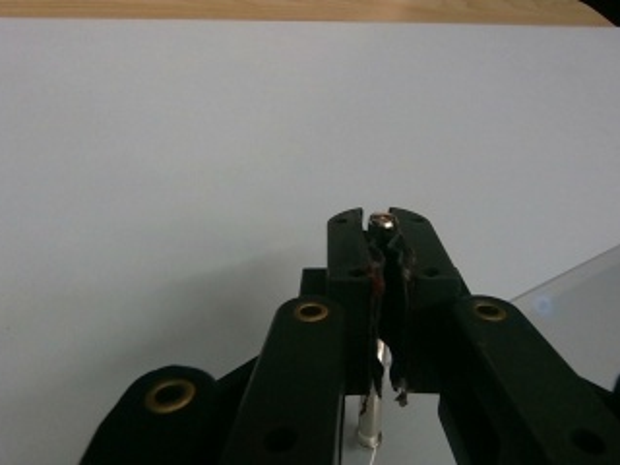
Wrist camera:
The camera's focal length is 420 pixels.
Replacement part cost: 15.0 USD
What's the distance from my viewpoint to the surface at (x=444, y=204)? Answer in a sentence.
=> The scene depth at the surface at (x=444, y=204) is 19.1 cm.
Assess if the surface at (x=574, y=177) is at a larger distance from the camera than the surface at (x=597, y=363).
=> Yep.
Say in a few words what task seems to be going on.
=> gripping a small metal object
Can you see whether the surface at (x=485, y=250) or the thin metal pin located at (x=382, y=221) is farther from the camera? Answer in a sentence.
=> Measured from the camera, the farther of the surface at (x=485, y=250) and the thin metal pin located at (x=382, y=221) is the surface at (x=485, y=250).
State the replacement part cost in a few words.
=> 15.0 USD
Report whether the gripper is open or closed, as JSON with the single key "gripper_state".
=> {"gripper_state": "closed"}
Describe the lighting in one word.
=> dim
